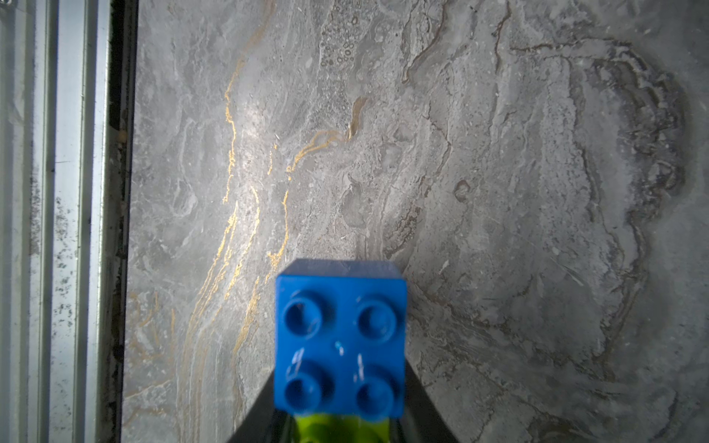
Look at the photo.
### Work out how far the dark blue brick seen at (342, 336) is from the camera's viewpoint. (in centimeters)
Looks like 6.1 centimeters.

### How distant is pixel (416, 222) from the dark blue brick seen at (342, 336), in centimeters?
approx 13.3 centimeters

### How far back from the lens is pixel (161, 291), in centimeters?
Close to 19.0 centimeters.

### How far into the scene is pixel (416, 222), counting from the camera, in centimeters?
18.1 centimeters.

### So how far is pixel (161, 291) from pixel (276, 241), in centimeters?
Estimated: 9.7 centimeters.

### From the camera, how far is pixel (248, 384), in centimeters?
Close to 19.2 centimeters.

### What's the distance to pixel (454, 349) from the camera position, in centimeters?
Roughly 18.6 centimeters from the viewpoint.

